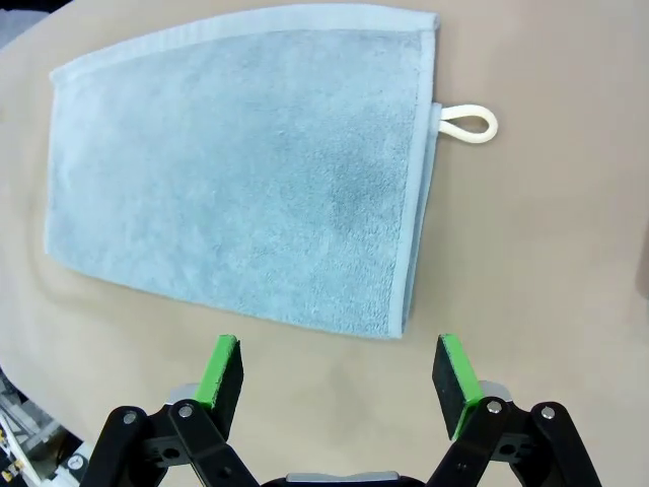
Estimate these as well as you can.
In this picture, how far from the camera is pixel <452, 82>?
Maybe 17.9 centimetres.
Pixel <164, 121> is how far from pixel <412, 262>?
They're about 19.8 centimetres apart.
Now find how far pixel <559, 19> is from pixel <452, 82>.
~8.0 centimetres
